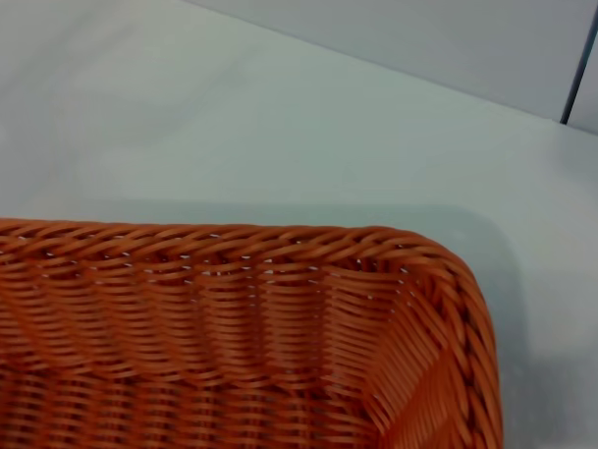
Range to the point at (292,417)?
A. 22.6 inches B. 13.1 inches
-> B.
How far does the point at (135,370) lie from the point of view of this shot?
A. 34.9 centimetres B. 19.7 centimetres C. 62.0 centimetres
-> A.
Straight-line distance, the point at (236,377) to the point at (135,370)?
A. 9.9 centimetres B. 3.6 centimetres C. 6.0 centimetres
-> C.
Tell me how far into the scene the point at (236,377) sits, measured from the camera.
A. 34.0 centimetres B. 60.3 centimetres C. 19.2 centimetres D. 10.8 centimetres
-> A.
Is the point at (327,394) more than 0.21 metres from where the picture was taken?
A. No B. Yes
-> B.
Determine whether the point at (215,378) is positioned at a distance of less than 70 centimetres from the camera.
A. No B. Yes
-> B.
